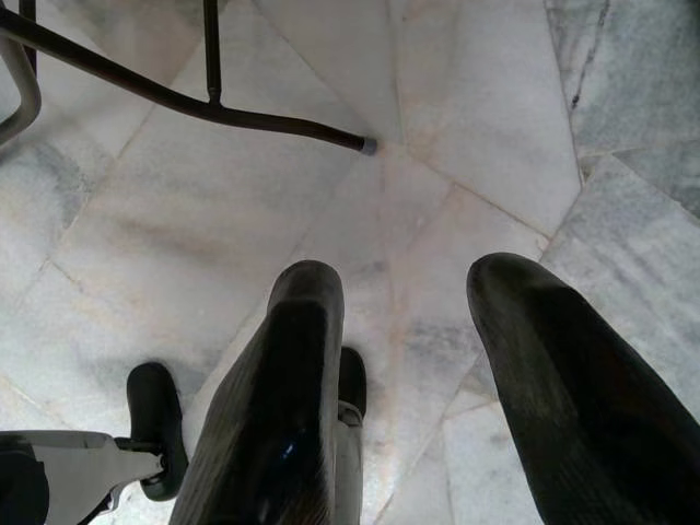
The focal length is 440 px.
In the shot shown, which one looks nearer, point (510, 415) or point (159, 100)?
point (510, 415)

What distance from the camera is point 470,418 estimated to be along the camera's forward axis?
2.051 feet

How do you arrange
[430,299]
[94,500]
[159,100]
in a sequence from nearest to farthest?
[94,500]
[159,100]
[430,299]

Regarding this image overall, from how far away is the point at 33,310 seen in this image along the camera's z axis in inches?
26.48

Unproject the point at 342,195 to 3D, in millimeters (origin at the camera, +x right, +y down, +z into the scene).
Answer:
(-12, -96, 662)

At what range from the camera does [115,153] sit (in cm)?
68.6

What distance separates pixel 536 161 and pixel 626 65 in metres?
0.210

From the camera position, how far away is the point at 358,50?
26.99 inches

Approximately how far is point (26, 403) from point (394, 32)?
798mm

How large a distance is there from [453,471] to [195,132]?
0.631m

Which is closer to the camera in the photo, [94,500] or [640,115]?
[94,500]

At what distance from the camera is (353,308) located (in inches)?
25.39

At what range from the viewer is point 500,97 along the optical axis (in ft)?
2.194

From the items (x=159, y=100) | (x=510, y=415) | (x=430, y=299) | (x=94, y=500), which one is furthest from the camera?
(x=430, y=299)

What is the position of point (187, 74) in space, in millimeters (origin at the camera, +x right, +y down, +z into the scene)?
(-258, -291, 692)

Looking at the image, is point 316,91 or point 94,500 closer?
point 94,500

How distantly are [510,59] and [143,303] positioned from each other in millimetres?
671

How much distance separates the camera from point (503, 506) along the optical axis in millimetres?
608

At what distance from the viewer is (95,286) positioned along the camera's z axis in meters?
0.669

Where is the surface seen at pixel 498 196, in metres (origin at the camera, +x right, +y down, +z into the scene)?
(0.218, -0.093, 0.652)

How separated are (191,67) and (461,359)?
0.610 metres

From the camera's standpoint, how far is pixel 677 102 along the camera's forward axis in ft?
2.165

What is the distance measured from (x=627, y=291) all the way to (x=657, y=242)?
0.086 metres
